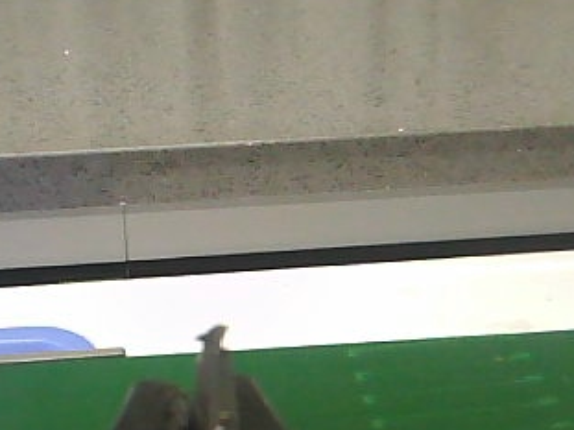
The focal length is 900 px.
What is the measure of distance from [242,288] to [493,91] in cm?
22.0

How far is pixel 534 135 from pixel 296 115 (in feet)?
0.48

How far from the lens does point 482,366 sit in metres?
0.41

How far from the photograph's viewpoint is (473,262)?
62.3 centimetres

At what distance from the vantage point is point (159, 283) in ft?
1.94

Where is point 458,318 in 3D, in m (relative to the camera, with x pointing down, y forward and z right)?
(0.063, 0.567, 0.104)

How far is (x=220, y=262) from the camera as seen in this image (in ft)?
1.97

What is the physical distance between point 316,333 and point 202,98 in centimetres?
18.5

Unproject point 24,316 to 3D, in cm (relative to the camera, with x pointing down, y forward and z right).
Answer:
(6.4, 55.2, -16.4)

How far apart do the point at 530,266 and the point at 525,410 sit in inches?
9.57

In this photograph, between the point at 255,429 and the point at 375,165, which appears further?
the point at 375,165

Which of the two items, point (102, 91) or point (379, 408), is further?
point (102, 91)

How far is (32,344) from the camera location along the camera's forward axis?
47.8 centimetres

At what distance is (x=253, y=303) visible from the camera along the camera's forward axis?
0.57 metres

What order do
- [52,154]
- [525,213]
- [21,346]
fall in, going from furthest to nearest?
[525,213] → [52,154] → [21,346]

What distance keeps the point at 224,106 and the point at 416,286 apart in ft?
0.57

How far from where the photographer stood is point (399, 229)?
1.988ft

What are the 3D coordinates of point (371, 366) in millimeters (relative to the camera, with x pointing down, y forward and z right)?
(68, 413, 38)

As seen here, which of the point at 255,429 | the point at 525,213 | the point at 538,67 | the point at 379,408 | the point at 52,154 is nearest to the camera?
the point at 255,429

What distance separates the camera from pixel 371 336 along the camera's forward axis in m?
0.55

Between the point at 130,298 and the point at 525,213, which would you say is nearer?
the point at 130,298

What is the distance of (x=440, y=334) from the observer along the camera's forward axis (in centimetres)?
55.1

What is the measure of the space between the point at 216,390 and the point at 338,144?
463mm
